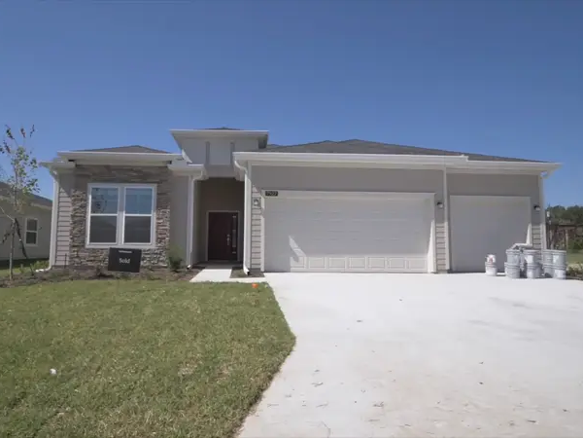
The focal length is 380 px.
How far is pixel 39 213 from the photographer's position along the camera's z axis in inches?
758

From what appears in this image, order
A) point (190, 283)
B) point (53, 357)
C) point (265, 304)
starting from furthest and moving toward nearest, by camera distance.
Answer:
point (190, 283)
point (265, 304)
point (53, 357)

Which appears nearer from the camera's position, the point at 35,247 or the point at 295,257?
the point at 295,257

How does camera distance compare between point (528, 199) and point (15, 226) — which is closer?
point (15, 226)

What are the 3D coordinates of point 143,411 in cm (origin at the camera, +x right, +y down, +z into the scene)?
(-112, 144, 281)

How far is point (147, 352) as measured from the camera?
3989mm

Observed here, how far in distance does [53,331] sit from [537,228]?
44.0ft

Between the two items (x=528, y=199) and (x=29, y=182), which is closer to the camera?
(x=29, y=182)

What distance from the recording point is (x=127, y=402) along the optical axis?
2.94 m

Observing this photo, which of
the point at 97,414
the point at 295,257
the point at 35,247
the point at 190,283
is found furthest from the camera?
the point at 35,247

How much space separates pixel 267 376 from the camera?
3.50m

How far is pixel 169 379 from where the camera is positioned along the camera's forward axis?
3.36 metres

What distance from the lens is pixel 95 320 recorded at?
5129 millimetres

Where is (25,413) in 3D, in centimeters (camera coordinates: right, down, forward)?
(-202, 147, 278)

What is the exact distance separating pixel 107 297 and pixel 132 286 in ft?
4.26

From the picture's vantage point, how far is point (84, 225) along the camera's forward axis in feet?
38.0

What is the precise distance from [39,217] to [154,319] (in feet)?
59.1

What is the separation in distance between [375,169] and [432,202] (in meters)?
2.03

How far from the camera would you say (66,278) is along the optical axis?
903cm

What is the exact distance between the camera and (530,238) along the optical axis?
12581 millimetres

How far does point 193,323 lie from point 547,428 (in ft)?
12.6

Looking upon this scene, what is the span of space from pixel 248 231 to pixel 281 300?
14.0ft

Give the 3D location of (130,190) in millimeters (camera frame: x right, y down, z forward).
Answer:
(-5155, -913, 11921)
